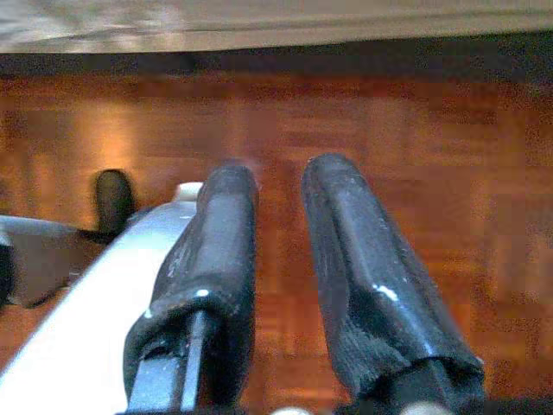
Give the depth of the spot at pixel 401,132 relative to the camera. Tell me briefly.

The depth of the spot at pixel 401,132 is 69.3 centimetres.

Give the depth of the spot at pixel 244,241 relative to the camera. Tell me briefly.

The depth of the spot at pixel 244,241 is 6.2 centimetres.

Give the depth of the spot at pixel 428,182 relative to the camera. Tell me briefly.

The depth of the spot at pixel 428,182 is 71.4 centimetres.

